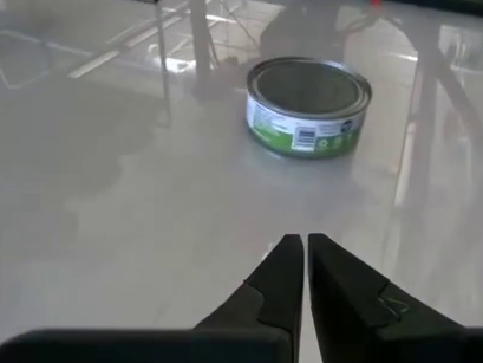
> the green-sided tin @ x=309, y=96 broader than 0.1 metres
No
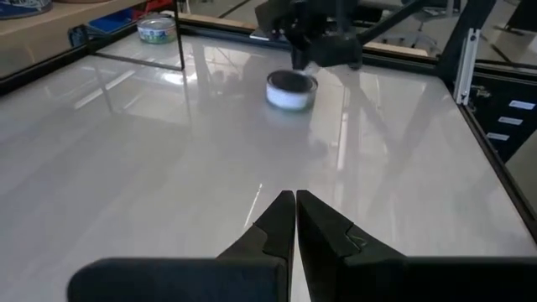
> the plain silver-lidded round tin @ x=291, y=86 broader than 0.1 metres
No
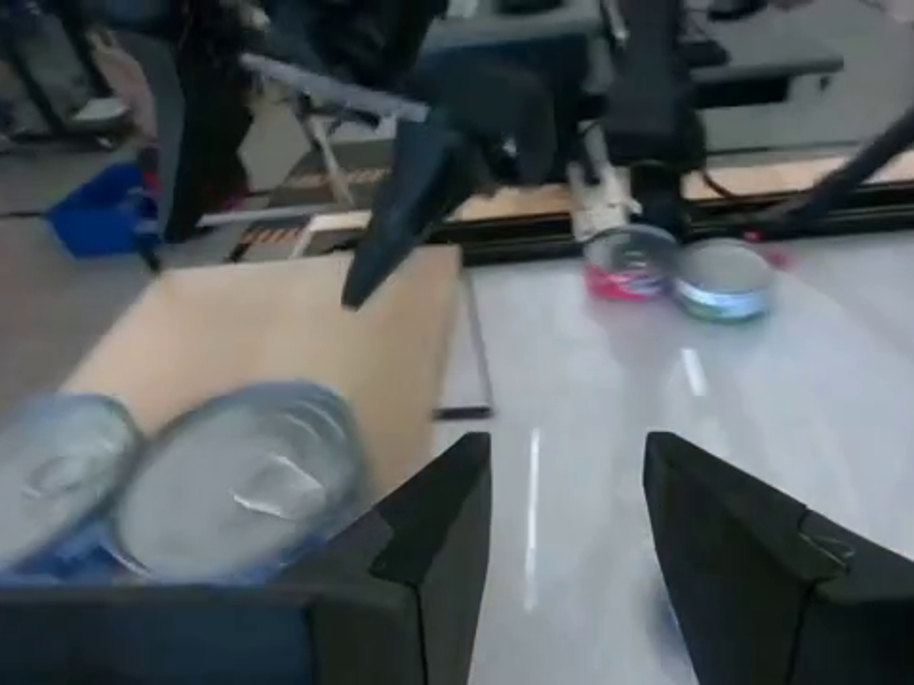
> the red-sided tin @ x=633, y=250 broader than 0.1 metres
No
